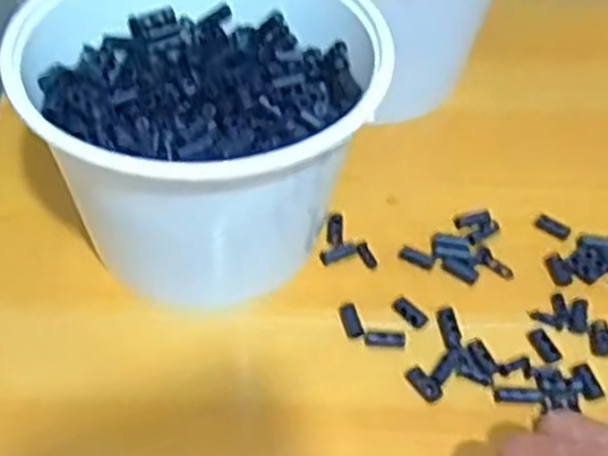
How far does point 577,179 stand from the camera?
50.3cm

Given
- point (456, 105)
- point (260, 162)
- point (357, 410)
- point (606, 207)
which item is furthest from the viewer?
point (456, 105)

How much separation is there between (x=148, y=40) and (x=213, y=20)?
1.40 inches

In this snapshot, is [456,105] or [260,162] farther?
[456,105]

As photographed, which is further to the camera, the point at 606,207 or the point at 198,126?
the point at 606,207

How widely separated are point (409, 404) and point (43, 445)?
0.537 ft

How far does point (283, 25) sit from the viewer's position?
17.65 inches

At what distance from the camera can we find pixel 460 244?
45.9 centimetres

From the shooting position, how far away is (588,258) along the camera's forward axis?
17.96 inches

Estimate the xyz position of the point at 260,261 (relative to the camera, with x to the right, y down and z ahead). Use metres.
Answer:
(-0.021, 0.017, 0.423)

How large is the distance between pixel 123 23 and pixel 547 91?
27.1cm

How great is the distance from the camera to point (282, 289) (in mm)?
434

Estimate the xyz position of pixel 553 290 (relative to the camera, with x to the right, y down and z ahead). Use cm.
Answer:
(12.5, 3.2, 44.2)

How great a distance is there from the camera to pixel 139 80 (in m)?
0.44

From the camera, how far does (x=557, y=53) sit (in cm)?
58.0

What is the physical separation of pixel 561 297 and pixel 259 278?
151mm

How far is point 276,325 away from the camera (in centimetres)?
41.9

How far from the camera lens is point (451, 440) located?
0.38 meters

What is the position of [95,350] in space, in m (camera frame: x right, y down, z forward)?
(-0.100, 0.058, 0.405)

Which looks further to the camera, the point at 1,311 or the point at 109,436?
the point at 1,311

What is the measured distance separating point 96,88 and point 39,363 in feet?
0.44

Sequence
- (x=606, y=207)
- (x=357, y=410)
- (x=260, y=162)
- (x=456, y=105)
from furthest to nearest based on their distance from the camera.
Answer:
(x=456, y=105) → (x=606, y=207) → (x=357, y=410) → (x=260, y=162)

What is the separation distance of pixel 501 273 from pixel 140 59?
0.22 metres
